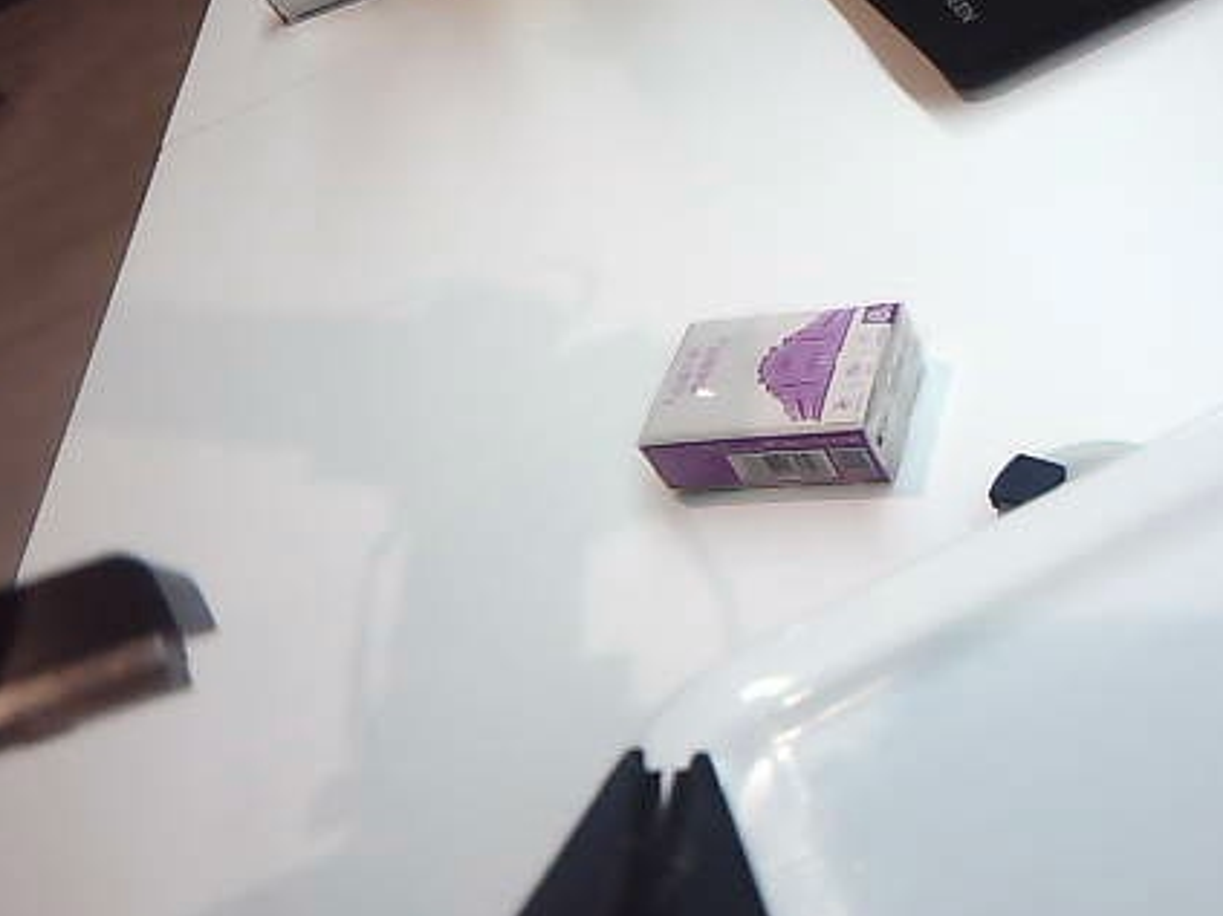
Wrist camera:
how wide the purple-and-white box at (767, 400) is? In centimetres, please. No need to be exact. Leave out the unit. 5
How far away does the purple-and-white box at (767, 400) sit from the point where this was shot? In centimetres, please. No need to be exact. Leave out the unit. 39
